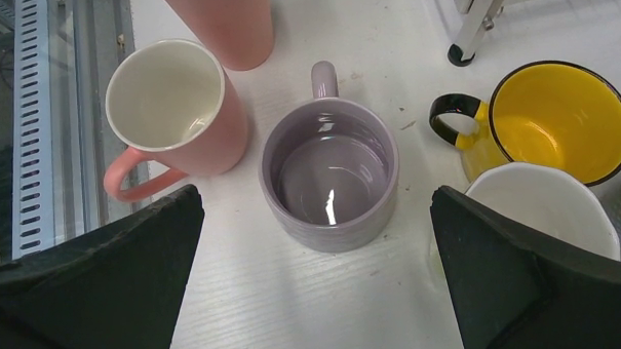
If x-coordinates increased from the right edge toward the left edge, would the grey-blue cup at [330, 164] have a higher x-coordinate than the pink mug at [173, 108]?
no
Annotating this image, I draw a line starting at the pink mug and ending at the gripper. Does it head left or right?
right
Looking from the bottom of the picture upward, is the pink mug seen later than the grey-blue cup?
yes
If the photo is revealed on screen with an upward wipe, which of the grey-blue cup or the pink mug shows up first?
the grey-blue cup
